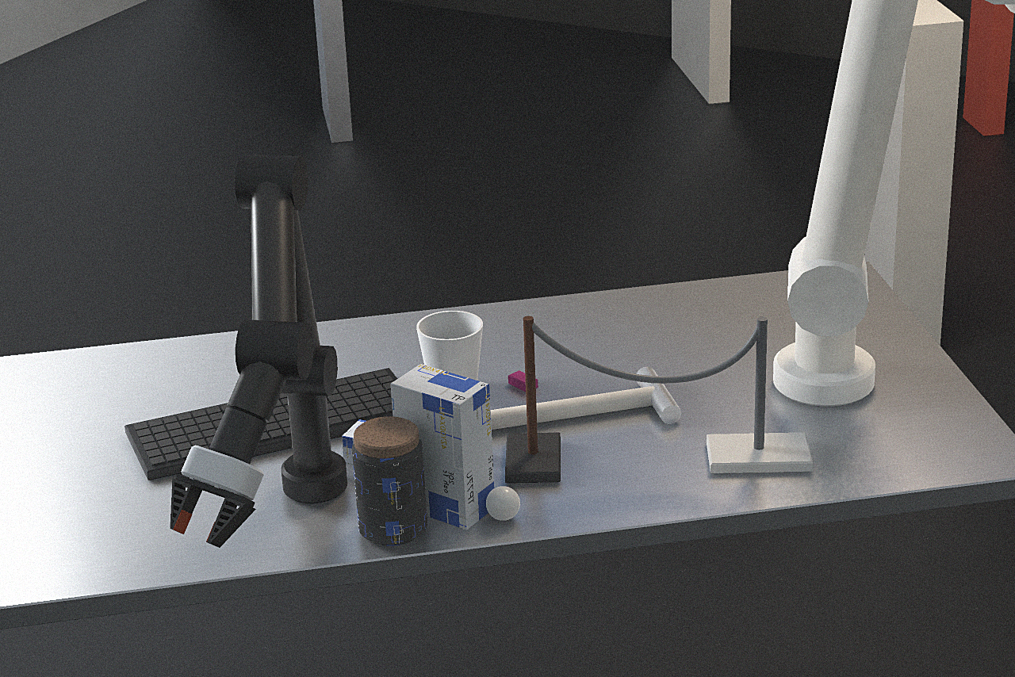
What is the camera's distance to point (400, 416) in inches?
86.73

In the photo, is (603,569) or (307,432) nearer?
(307,432)

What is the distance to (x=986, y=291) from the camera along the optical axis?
13.503ft

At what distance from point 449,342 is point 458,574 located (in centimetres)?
87.7

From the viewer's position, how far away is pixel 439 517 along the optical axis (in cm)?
223.1

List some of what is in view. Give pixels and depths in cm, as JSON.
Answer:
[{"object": "box", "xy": [450, 440], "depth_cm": 217.0}, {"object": "cup", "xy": [451, 342], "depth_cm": 243.5}]

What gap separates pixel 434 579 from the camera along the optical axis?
126.38 inches

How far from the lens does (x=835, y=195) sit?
2342 mm

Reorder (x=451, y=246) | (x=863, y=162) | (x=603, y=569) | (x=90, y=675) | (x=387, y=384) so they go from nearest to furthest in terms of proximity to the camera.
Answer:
1. (x=863, y=162)
2. (x=387, y=384)
3. (x=90, y=675)
4. (x=603, y=569)
5. (x=451, y=246)

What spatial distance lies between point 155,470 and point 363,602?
0.89m

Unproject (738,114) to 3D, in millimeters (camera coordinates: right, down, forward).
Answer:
(621, -601, 5140)

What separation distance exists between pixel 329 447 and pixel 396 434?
0.504ft

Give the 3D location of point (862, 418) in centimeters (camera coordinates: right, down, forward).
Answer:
(44.7, 10.0, 241.4)

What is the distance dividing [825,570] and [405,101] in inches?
99.29

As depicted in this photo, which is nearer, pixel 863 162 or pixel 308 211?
pixel 863 162

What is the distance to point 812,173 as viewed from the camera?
15.584 feet

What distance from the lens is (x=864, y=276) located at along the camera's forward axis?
239.7cm

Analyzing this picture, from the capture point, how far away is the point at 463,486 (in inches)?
86.12
